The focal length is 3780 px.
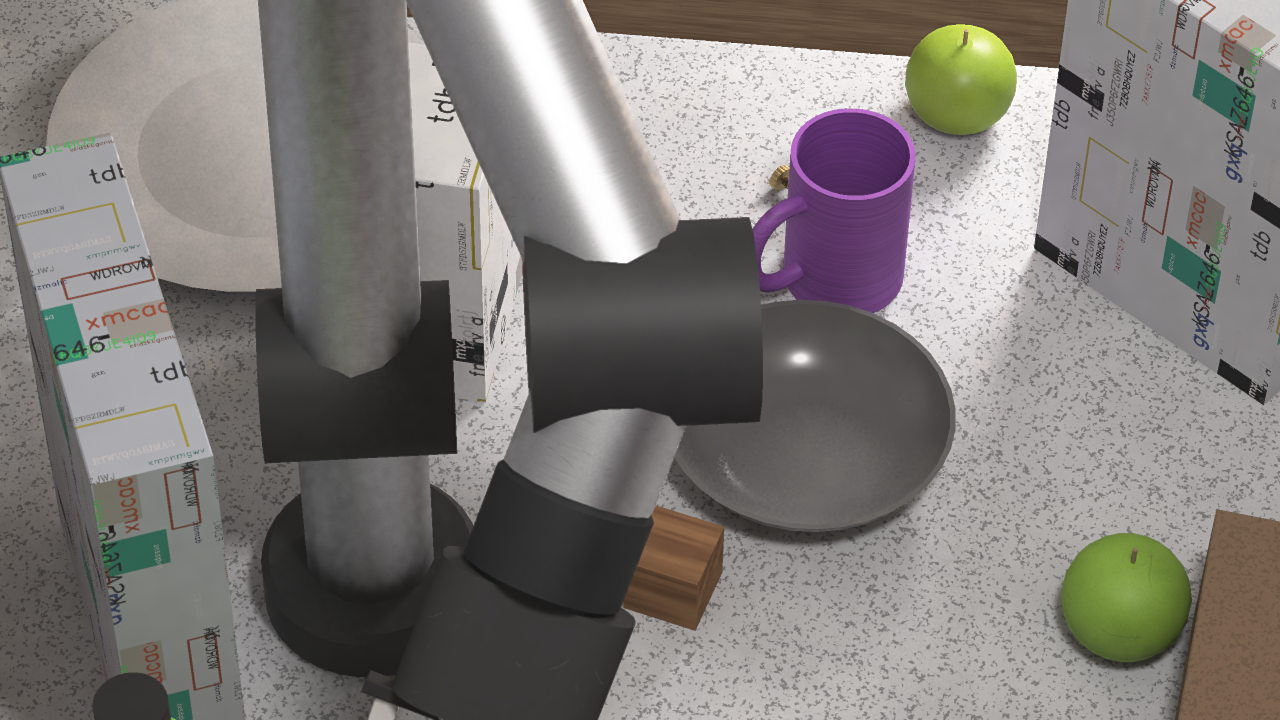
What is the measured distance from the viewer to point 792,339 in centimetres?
200.9

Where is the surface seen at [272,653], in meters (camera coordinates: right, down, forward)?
(-0.184, 0.147, 1.896)

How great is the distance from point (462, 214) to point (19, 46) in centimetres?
39.9

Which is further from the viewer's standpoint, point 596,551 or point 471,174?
point 471,174

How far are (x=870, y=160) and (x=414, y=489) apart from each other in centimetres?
35.6

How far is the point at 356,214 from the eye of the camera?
1680 millimetres

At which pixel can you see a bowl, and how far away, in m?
(829, 423), 1.989 m

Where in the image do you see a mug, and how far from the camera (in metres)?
(844,211), 1.976 metres

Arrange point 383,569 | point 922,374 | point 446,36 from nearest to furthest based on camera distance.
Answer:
point 446,36
point 383,569
point 922,374

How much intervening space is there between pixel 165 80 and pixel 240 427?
0.252 meters

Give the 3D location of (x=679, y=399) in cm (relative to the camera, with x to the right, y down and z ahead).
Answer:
(1.6, 1.6, 148.6)

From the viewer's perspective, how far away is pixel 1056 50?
2.542m

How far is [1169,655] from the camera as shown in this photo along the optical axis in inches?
74.87

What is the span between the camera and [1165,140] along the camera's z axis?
1935 mm

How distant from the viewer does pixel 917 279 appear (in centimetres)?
205.9

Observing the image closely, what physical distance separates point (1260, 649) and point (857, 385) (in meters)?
0.300

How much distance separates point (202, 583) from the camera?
1691 millimetres

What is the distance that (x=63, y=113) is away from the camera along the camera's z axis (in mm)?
2110

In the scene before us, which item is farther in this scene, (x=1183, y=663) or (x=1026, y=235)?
(x=1026, y=235)
